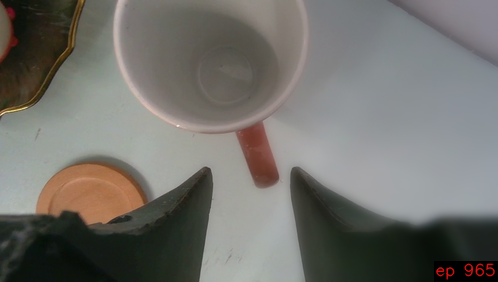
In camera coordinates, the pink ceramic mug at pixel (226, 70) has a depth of 207 millimetres.
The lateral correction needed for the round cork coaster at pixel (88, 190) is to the left.
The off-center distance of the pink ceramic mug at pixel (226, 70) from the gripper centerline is 19 millimetres to the left.
